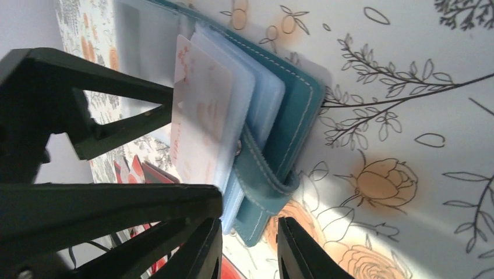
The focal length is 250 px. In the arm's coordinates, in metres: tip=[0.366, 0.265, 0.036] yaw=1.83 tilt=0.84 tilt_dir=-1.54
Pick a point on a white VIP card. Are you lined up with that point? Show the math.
White VIP card: pixel (203, 78)
Where the gripper would land, going straight down: (287, 211)
Offset right in the picture ~ -0.043 m
Offset up in the picture ~ 0.056 m
Picture right, in the arm's axes = (cos(yaw), sin(yaw)) = (cos(1.83), sin(1.83)) = (-0.256, 0.967)
Picture up, in the arm's axes = (-sin(yaw), cos(yaw)) = (-0.967, -0.256)
Move = offset right * picture right + offset up * picture up = -0.043 * (-0.256, 0.967) + 0.056 * (-0.967, -0.256) = (-0.043, -0.056) m
Goal = tip + move = (0.366, 0.265) + (-0.043, -0.056) = (0.323, 0.209) m
Length of the move = sqrt((-0.043)**2 + (-0.056)**2) = 0.071 m
Lined up (within 0.02 m)? 0.071 >= 0.02, so no
